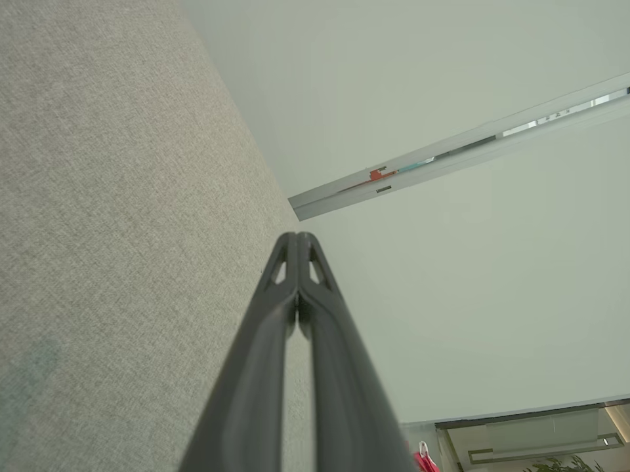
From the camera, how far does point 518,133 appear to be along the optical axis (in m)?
0.69

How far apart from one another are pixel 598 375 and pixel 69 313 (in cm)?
134.0

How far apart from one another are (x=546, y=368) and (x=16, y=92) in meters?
1.34

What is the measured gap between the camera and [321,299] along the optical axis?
0.07 meters

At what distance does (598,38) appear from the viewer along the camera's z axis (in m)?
0.58

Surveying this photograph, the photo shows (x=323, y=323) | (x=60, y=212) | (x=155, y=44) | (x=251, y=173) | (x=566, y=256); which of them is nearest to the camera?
(x=323, y=323)

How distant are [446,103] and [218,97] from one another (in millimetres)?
504

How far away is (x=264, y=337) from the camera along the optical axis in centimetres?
6.5

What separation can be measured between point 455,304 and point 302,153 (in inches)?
23.85

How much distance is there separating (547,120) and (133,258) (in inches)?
31.47

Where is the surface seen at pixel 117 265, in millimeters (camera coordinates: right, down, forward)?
(-109, 16, 167)

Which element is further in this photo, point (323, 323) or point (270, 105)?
point (270, 105)

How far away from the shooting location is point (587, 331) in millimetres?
935

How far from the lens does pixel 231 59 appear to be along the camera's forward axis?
640mm

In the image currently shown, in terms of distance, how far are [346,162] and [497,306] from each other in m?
0.60

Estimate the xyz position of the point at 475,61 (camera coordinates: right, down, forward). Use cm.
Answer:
(30.5, -33.2, 61.9)

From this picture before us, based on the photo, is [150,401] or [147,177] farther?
[147,177]

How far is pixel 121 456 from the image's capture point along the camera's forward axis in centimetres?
14.7

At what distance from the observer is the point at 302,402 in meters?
0.31

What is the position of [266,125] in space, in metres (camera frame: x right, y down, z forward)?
(-0.111, -0.253, 0.711)

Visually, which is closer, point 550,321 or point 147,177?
point 147,177

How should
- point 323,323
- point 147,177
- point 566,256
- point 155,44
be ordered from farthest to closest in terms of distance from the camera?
1. point 566,256
2. point 155,44
3. point 147,177
4. point 323,323

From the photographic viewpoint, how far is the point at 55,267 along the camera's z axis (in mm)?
138
